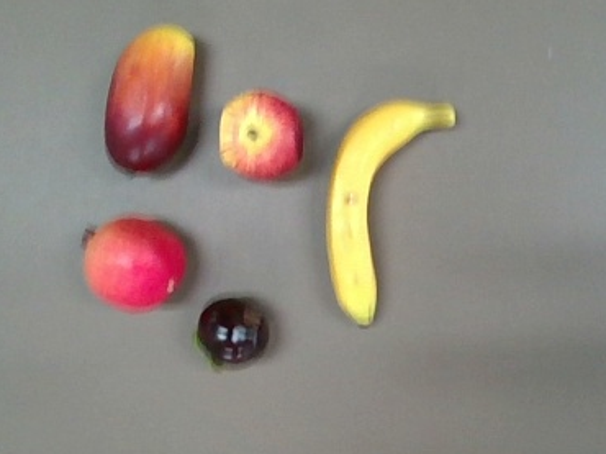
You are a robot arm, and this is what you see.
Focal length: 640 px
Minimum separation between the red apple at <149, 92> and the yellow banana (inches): 4.9
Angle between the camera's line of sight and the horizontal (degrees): 83
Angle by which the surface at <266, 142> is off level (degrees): 4
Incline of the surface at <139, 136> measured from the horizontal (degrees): 23
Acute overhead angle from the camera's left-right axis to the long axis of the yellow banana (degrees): 68
